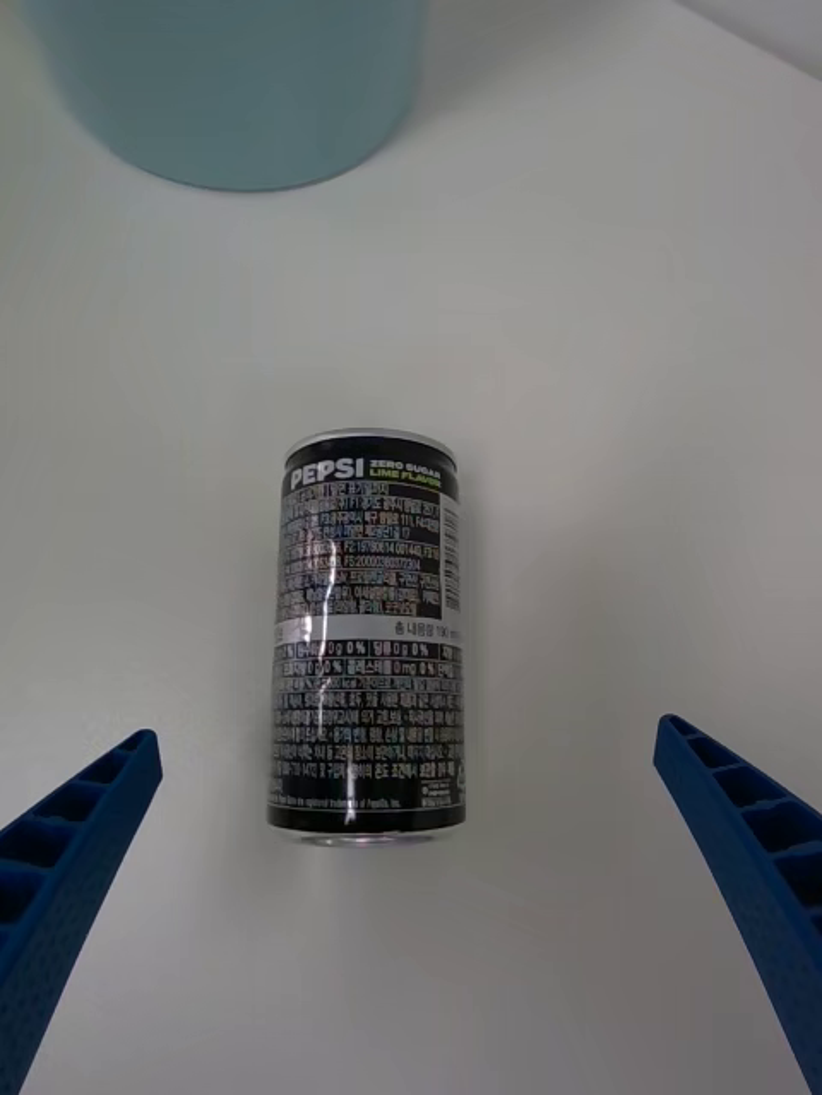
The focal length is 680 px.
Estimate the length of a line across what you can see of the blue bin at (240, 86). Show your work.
Actual span ≈ 13.5 cm
Edges: (62, 96), (415, 96)
Apparent span = 415 - 62 = 353 px
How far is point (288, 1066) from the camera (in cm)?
18.2
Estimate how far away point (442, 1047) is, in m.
0.19
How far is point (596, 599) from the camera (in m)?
0.23
